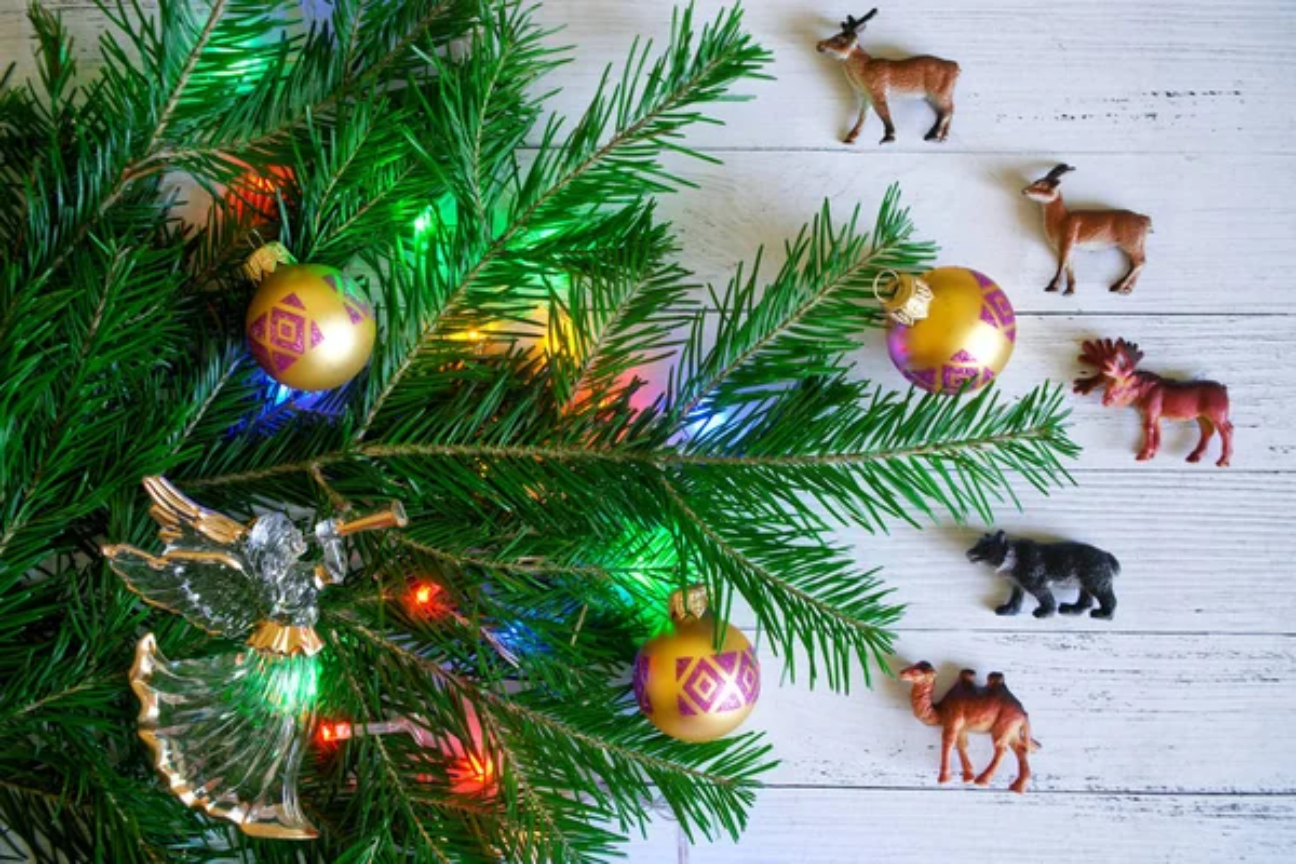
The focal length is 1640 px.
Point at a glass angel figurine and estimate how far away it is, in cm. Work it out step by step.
Location: (247, 690)
Edge pixels: (234, 521), (247, 832)
Size in pixels = √((247 - 234)² + (832 - 521)²) = 311 px
Real size ≈ 7.6 cm
Depth = focal length × real size / size in pixels = 1640 × 7.6 / 311 = 40.1 cm
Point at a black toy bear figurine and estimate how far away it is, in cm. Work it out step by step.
Location: (1048, 573)
Edge pixels: (968, 554), (1115, 595)
Size in pixels = √((1115 - 968)² + (595 - 554)²) = 153 px
Real size ≈ 5.0 cm
Depth = focal length × real size / size in pixels = 1640 × 5.0 / 153 = 53.6 cm
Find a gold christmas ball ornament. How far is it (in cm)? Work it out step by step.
Location: (696, 675)
Edge pixels: (687, 590), (703, 739)
Size in pixels = √((703 - 687)² + (739 - 590)²) = 150 px
Real size ≈ 4.5 cm
Depth = focal length × real size / size in pixels = 1640 × 4.5 / 150 = 49.2 cm
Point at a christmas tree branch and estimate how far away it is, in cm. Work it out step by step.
Location: (795, 312)
Edge pixels: (672, 409), (908, 219)
Size in pixels = √((908 - 672)² + (409 - 219)²) = 303 px
Real size ≈ 8.9 cm
Depth = focal length × real size / size in pixels = 1640 × 8.9 / 303 = 48.2 cm
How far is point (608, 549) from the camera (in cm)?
47.8
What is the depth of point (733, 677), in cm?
49.6
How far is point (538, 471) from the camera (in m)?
0.462
